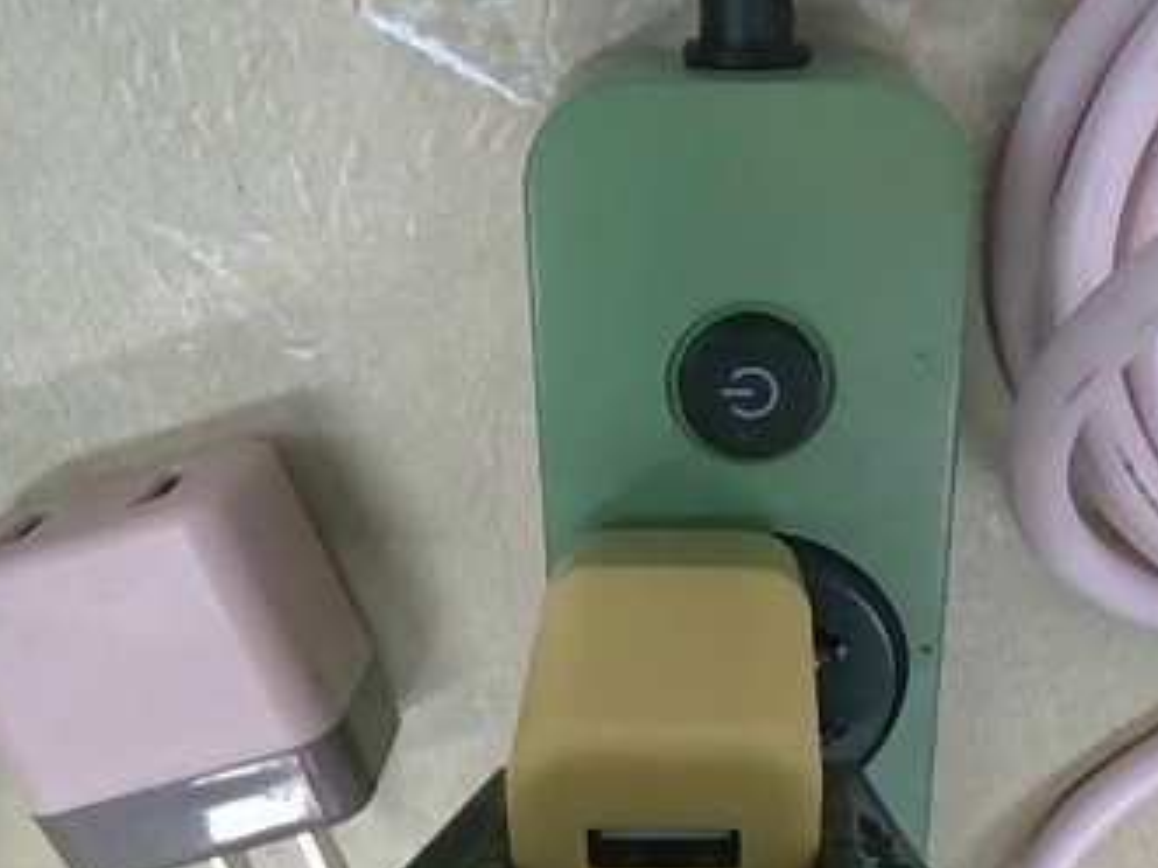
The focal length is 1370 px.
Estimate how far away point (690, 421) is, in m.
0.144
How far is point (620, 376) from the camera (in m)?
0.142
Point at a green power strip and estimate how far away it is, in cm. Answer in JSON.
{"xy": [753, 236], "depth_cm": 13.7}
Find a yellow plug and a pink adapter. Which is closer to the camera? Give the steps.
Yellow plug: pixel (666, 733), depth ≈ 11.0 cm
Pink adapter: pixel (155, 638), depth ≈ 15.5 cm
Compare the depths: 11.0 < 15.5
Answer: yellow plug
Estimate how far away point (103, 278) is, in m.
0.163
